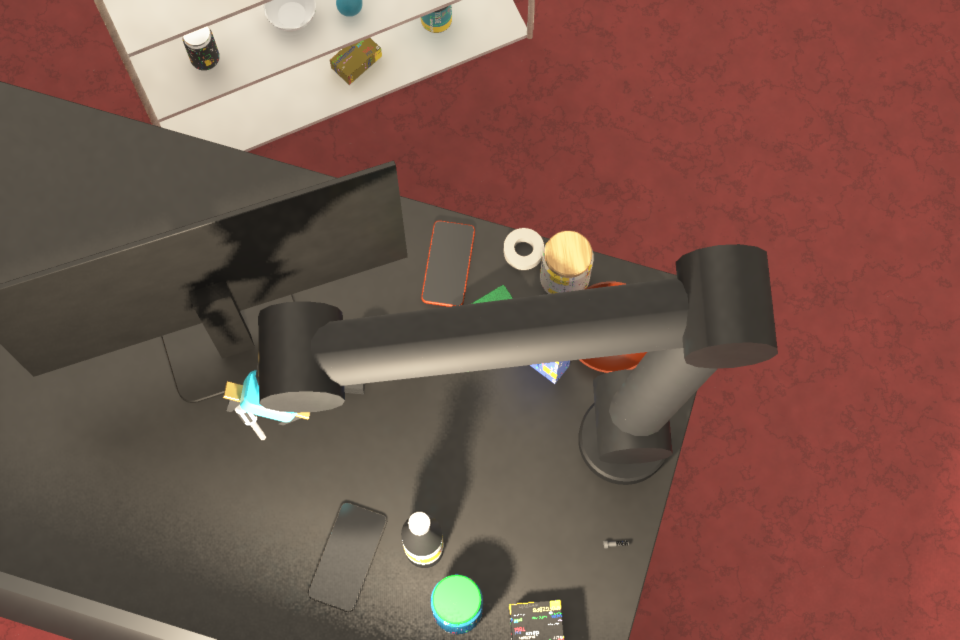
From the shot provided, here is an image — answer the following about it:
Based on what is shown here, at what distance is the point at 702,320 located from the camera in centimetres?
185.0

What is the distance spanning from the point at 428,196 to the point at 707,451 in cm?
85.2

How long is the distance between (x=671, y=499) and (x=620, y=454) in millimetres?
1132

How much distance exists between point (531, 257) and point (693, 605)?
111.1 centimetres

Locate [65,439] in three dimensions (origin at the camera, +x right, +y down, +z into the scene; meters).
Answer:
(-0.656, 0.189, 2.552)

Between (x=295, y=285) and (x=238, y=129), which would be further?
(x=238, y=129)

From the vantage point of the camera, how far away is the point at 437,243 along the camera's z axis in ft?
8.665

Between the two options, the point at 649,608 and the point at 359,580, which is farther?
the point at 649,608

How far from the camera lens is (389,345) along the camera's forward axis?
78.67 inches

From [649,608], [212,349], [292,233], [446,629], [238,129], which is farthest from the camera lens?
[238,129]

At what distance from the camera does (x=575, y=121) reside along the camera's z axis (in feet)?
12.231

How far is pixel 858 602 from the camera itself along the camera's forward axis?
11.161ft

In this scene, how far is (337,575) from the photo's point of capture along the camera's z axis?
2481 millimetres

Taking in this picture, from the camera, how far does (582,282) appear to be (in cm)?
255.3

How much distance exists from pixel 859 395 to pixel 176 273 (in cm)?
181.0

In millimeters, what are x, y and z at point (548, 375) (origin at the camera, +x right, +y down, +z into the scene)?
(109, 88, 2562)

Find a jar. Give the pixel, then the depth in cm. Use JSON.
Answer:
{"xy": [566, 263], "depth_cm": 251.0}

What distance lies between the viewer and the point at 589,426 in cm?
252.3
